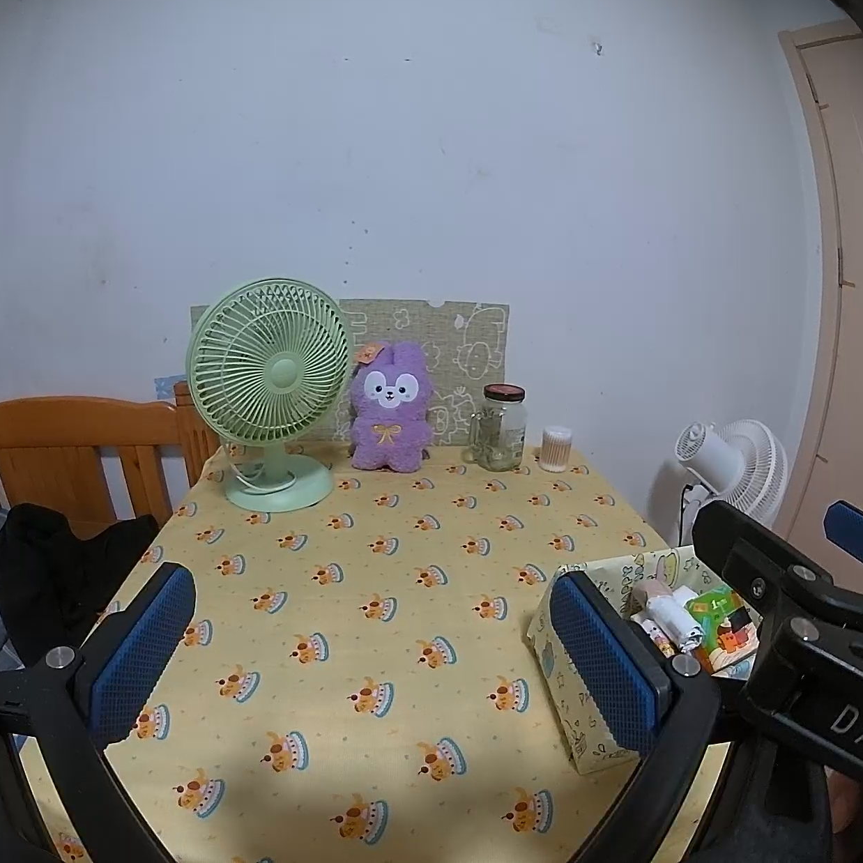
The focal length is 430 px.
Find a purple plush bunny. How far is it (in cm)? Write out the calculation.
Position in the image: (390, 389)
Edge pixels: (390, 346), (392, 469)
Size in pixels = sqrt((392 - 390)^2 + (469 - 346)^2) = 123 px
Real size: about 21.4 cm
Depth = focal length * real size / size in pixels = 430 * 21.4 / 123 = 74.8 cm
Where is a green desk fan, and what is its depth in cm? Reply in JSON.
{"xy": [270, 351], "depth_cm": 48.8}
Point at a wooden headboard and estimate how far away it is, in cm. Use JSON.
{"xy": [42, 445], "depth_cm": 78.8}
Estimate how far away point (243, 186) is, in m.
0.650
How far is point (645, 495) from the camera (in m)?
0.895
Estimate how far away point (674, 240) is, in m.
0.675
